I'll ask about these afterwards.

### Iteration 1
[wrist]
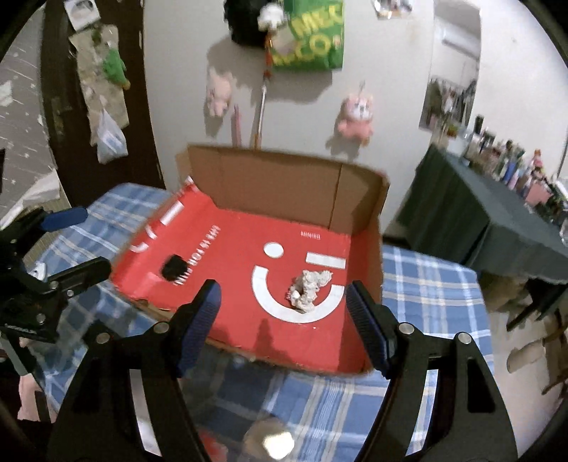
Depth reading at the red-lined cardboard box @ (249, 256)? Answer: About 34.9 cm
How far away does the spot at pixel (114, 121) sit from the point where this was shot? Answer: About 86.8 cm
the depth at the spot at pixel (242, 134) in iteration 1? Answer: About 121.8 cm
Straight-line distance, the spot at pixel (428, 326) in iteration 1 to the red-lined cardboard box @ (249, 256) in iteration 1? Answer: About 30.9 cm

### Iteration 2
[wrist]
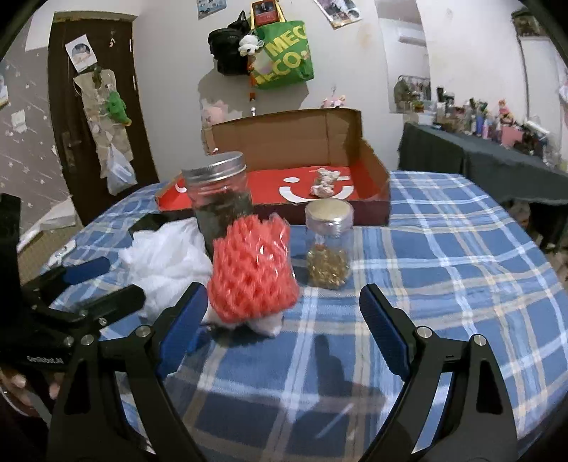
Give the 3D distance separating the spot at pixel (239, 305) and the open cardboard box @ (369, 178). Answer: About 31.9 cm
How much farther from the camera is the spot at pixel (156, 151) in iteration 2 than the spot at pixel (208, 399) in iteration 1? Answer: 130.0 cm
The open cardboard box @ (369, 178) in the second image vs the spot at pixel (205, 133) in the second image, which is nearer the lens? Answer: The open cardboard box @ (369, 178) in the second image
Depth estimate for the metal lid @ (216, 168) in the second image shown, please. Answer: About 16.0 cm
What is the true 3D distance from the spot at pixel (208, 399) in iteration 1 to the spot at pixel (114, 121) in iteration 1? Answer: About 137.2 cm
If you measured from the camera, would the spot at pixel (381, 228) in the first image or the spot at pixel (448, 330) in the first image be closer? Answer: The spot at pixel (448, 330) in the first image
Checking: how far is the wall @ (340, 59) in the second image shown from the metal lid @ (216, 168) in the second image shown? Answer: About 126.7 cm
